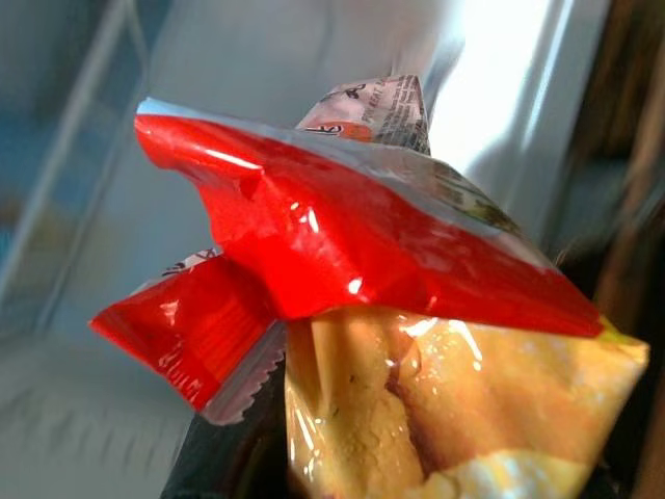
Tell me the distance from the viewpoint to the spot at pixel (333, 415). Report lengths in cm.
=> Looks like 5.8 centimetres.
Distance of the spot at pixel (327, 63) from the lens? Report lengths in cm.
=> It's roughly 38.0 centimetres from the lens.
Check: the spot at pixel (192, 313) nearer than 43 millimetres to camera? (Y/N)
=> N
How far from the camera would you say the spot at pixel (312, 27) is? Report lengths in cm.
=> Approximately 35.3 centimetres.
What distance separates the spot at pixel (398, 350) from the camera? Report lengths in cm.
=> Depth: 5.9 centimetres.
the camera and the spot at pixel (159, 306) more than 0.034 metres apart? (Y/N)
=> Y
